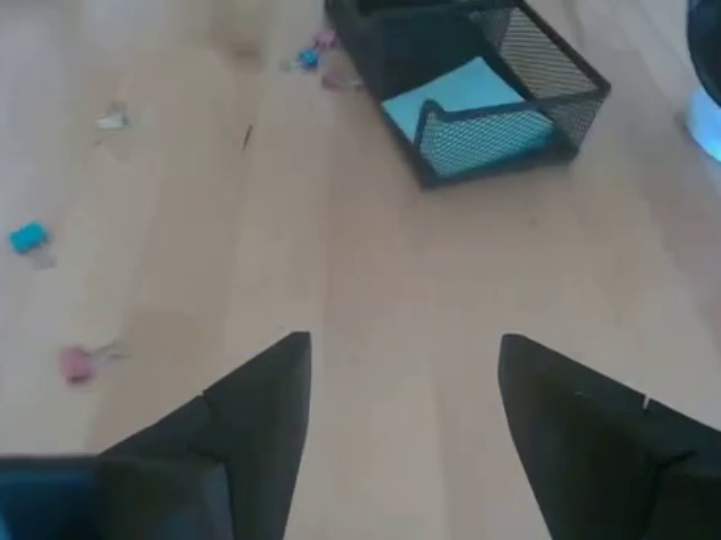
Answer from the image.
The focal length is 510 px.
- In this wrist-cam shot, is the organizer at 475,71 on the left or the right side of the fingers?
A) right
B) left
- A
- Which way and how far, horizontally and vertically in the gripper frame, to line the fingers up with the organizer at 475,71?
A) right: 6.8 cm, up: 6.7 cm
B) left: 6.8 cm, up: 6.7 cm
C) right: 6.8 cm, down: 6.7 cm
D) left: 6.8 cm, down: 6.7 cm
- A
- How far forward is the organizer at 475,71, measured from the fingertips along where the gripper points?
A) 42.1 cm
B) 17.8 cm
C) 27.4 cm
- C
